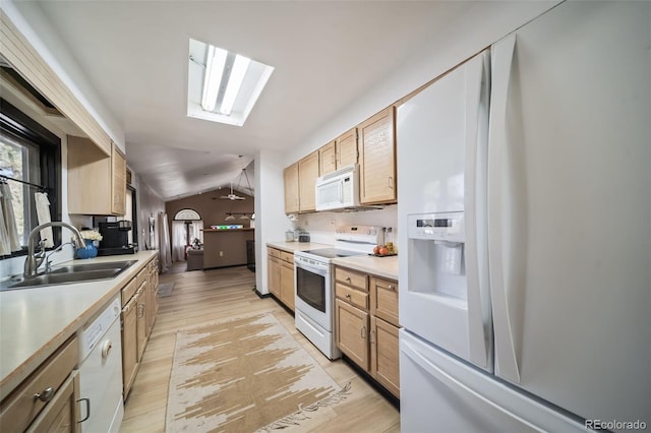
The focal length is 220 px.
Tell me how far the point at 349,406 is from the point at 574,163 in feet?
5.77

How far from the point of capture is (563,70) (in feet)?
1.98

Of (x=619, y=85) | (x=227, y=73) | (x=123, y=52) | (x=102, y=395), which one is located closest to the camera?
(x=619, y=85)

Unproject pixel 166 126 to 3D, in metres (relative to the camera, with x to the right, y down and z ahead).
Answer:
(-1.92, -1.09, 2.69)

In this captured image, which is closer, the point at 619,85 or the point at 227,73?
the point at 619,85

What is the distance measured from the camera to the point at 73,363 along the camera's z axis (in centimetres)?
79

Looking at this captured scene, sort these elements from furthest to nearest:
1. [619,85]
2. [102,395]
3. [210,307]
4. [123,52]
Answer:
1. [210,307]
2. [123,52]
3. [102,395]
4. [619,85]

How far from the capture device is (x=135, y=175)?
15.4 feet

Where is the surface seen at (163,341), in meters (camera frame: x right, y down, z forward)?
(-1.73, 1.33, 2.37)

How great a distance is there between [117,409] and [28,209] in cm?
152

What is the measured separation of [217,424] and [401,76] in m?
2.74

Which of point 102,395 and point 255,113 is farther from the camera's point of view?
point 255,113

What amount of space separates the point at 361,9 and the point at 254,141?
7.86 ft

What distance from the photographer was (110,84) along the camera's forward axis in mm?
1868

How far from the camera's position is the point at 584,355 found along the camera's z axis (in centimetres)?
56

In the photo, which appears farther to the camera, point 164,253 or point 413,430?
point 164,253

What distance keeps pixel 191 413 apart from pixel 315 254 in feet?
4.73

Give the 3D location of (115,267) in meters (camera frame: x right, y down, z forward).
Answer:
(-1.74, 0.43, 1.85)

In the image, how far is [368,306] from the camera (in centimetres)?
159

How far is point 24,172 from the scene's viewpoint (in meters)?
1.59

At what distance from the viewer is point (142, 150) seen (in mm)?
3682

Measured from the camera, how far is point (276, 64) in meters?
1.69

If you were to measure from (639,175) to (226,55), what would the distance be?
2205 millimetres
